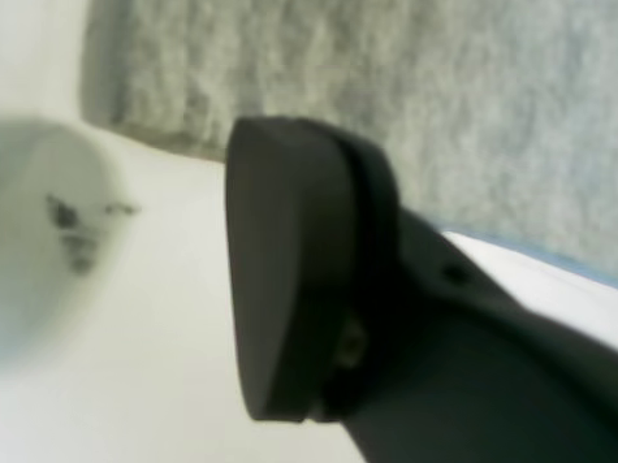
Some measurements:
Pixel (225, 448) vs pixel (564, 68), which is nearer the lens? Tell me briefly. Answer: Pixel (225, 448) is nearer the lens.
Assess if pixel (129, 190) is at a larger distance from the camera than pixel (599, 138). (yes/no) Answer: no
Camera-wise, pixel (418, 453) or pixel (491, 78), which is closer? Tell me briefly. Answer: Pixel (418, 453) is closer to the camera.
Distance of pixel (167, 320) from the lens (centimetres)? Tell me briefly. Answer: The camera is 13.2 cm from pixel (167, 320).
